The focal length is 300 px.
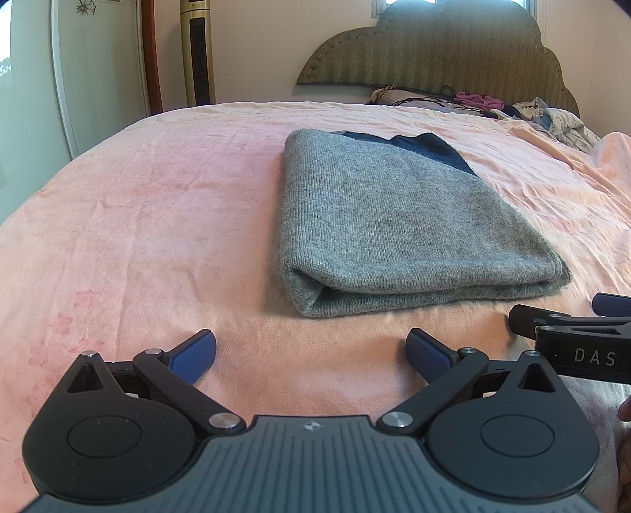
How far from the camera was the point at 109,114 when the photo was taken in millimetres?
875

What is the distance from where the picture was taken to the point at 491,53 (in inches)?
43.76

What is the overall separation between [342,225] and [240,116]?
0.503 meters

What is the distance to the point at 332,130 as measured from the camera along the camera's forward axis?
46.3 centimetres

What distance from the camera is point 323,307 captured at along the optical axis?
16.1 centimetres

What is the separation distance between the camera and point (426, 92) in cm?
129.4

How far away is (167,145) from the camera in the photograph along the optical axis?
1.371 feet

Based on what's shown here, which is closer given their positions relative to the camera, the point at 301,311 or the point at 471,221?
the point at 301,311

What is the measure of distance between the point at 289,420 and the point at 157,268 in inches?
6.73

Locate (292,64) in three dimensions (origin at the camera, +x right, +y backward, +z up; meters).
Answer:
(-0.079, -1.203, 0.969)

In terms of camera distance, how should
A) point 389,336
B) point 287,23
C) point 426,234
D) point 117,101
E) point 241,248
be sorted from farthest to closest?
1. point 287,23
2. point 117,101
3. point 241,248
4. point 426,234
5. point 389,336

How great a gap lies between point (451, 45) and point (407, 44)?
0.261 metres

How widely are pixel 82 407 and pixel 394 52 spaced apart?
5.333 ft

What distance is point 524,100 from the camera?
1280mm

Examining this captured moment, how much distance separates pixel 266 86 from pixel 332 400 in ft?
4.891

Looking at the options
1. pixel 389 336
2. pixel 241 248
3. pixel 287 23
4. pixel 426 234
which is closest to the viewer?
pixel 389 336

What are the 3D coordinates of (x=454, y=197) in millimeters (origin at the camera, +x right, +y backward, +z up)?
(117, -215, 54)

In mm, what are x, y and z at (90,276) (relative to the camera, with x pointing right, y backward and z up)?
(-168, -183, -9)

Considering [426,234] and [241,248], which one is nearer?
[426,234]

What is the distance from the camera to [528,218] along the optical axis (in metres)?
0.254

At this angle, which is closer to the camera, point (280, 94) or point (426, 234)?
point (426, 234)

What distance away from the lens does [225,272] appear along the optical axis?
0.627 feet
